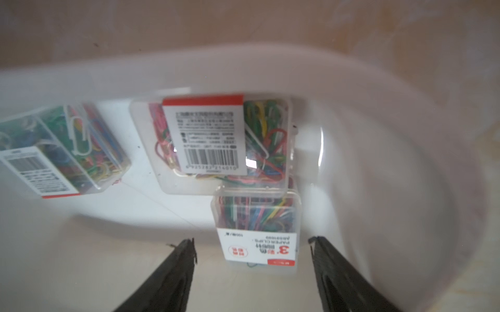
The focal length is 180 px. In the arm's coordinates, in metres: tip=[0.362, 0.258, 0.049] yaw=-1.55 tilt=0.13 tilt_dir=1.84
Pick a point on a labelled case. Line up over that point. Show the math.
Labelled case: pixel (61, 151)
Where the gripper would land: (255, 233)
Gap right in the picture ≈ -0.110 m
Gap up in the picture ≈ 0.044 m
Picture right, in the arm's axes = (cos(yaw), sin(yaw)) = (cos(-1.55), sin(-1.55)) = (0.021, -1.000)
Picture up, in the arm's axes = (-sin(yaw), cos(yaw)) = (1.000, 0.021)
Move = gap right × picture right + gap up × picture up = -0.110 × (0.021, -1.000) + 0.044 × (1.000, 0.021) = (0.042, 0.111) m
New position = tip + move = (0.362, 0.258) + (0.042, 0.111) = (0.404, 0.369) m
Length of the move = √(0.042² + 0.111²) = 0.119 m
Lined up before moving (within 0.02 m)? 0.119 ≥ 0.02, so no
